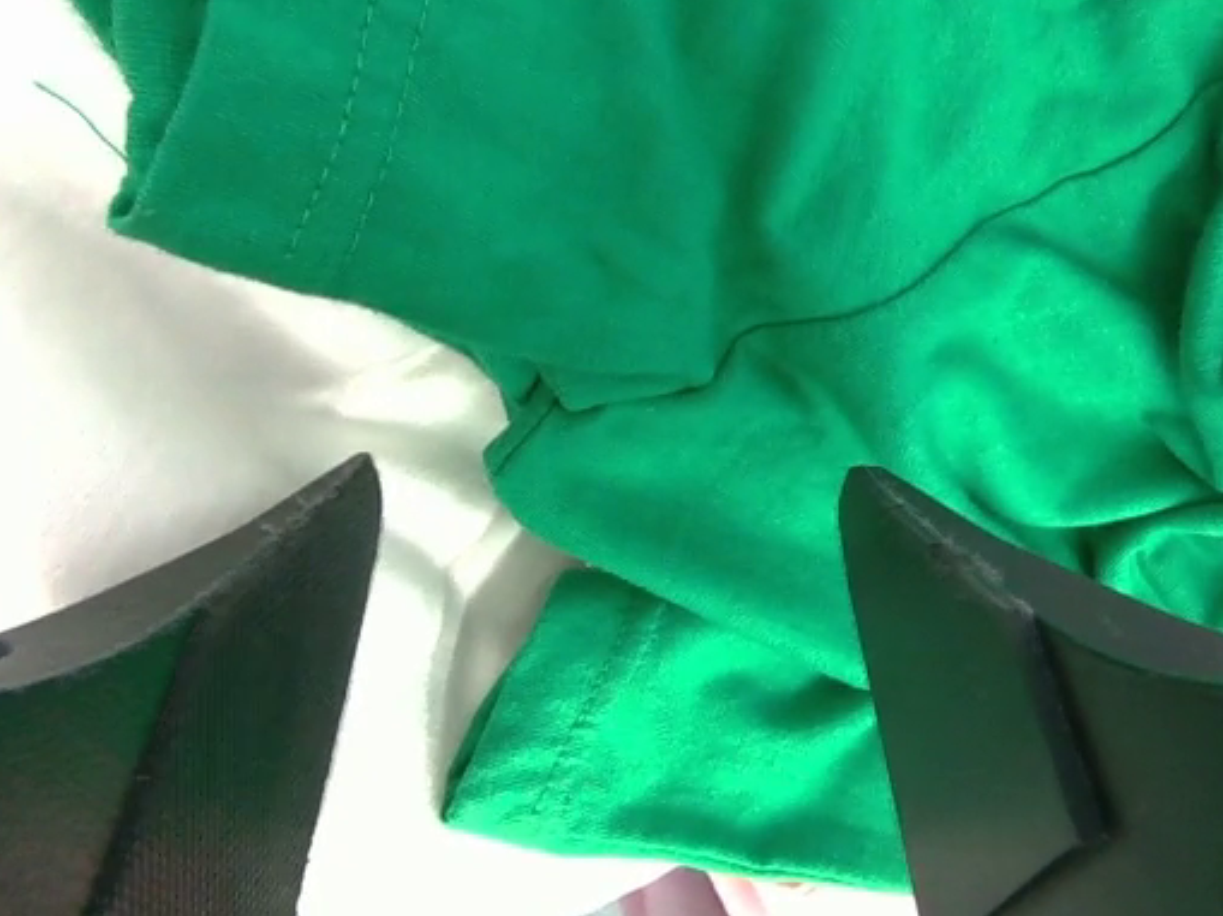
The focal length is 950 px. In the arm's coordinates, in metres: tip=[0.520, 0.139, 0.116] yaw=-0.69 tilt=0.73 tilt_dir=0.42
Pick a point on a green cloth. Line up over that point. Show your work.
Green cloth: pixel (933, 133)
Where the gripper would land: (614, 480)
Error right in the picture: about 0.045 m
Error up in the picture: about 0.054 m
Picture right, in the arm's axes = (cos(yaw), sin(yaw)) = (cos(-0.69), sin(-0.69)) = (0.771, -0.637)
Picture up, in the arm's axes = (-sin(yaw), cos(yaw)) = (0.637, 0.771)
Move = error right * picture right + error up * picture up = 0.045 * (0.771, -0.637) + 0.054 * (0.637, 0.771) = (0.069, 0.013) m
Target = tip + move = (0.520, 0.139) + (0.069, 0.013) = (0.589, 0.152) m
Distance to move = sqrt(0.069^2 + 0.013^2) = 0.070 m
Lined up before the move (within 0.02 m)? 0.070 >= 0.02, so no
